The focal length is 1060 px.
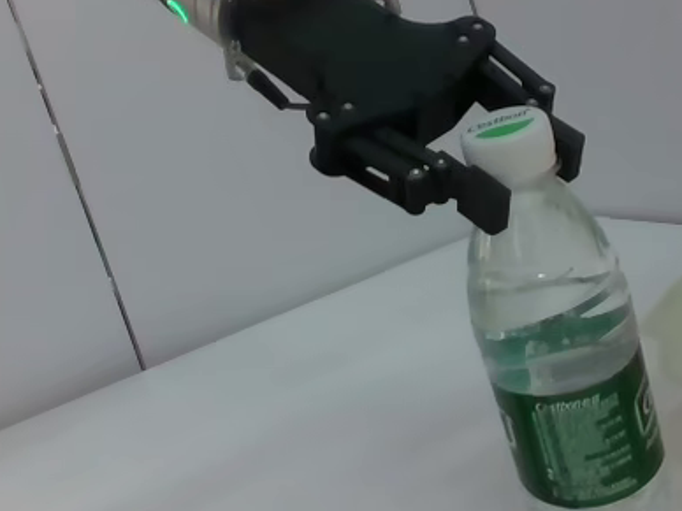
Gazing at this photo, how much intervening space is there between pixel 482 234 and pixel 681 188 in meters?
0.507

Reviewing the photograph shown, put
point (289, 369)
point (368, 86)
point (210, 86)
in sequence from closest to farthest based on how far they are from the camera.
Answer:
point (368, 86) → point (289, 369) → point (210, 86)

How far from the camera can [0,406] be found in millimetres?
887

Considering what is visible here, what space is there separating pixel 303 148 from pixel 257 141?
0.142ft

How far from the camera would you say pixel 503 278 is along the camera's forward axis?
39.3 cm

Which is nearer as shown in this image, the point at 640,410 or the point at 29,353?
the point at 640,410

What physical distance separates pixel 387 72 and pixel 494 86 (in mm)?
44

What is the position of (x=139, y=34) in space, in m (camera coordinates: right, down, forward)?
(-0.167, -0.185, 0.890)

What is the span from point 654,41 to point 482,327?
0.491 metres

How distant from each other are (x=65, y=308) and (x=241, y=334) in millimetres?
146

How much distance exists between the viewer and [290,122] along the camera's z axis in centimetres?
95.0

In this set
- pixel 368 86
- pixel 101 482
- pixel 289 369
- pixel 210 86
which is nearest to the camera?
pixel 368 86

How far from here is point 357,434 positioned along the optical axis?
0.632 metres

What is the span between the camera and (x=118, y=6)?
0.880m

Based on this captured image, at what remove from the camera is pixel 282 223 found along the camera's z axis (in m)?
0.960

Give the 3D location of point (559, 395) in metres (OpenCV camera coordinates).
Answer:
(0.079, 0.051, 0.386)

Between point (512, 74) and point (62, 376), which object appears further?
point (62, 376)

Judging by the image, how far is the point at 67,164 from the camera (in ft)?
2.917

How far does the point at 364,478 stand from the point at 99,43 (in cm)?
47.5

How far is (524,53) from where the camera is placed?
968 millimetres

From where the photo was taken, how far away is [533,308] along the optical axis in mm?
386

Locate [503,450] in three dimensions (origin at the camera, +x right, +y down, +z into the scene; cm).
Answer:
(8.4, 10.0, 55.0)
